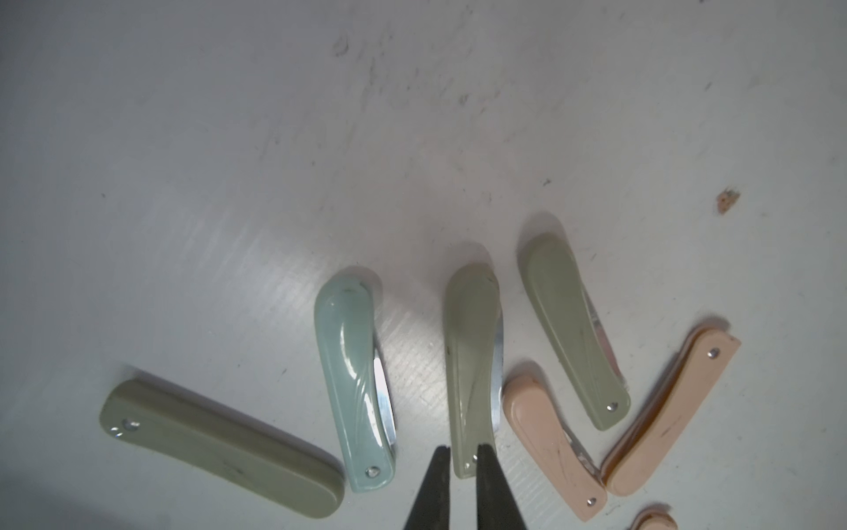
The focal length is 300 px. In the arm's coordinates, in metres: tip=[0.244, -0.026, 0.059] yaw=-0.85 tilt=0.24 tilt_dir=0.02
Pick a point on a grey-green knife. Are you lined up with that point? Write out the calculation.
Grey-green knife: at (473, 367)
Where the gripper would land: (428, 370)
Offset right in the picture ≈ 0.019 m
Offset up in the picture ≈ 0.005 m
Picture right, in the arm's axes = (cos(yaw), sin(yaw)) = (cos(-0.85), sin(-0.85)) = (0.660, -0.751)
Picture up, in the arm's axes = (-sin(yaw), cos(yaw)) = (0.751, 0.660)
Move = offset right × picture right + offset up × picture up = 0.019 × (0.660, -0.751) + 0.005 × (0.751, 0.660) = (0.016, -0.011) m
Goal = tip + move = (0.244, -0.026) + (0.016, -0.011) = (0.260, -0.037) m
Distance to move = √(0.016² + (-0.011)²) = 0.019 m
Lined up (within 0.02 m)? 0.019 < 0.02, so yes
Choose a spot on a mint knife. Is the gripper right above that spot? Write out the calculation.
Mint knife: at (354, 380)
Where the gripper would land: (428, 370)
Offset right in the picture ≈ -0.033 m
Offset up in the picture ≈ 0.001 m
Picture right, in the arm's axes = (cos(yaw), sin(yaw)) = (cos(-0.85), sin(-0.85)) = (0.660, -0.751)
Picture up, in the arm's axes = (-sin(yaw), cos(yaw)) = (0.751, 0.660)
Move = offset right × picture right + offset up × picture up = -0.033 × (0.660, -0.751) + 0.001 × (0.751, 0.660) = (-0.021, 0.025) m
Goal = tip + move = (0.244, -0.026) + (-0.021, 0.025) = (0.223, -0.001) m
Distance to move = √((-0.021)² + 0.025²) = 0.033 m
Lined up (within 0.02 m)? 0.033 ≥ 0.02, so no
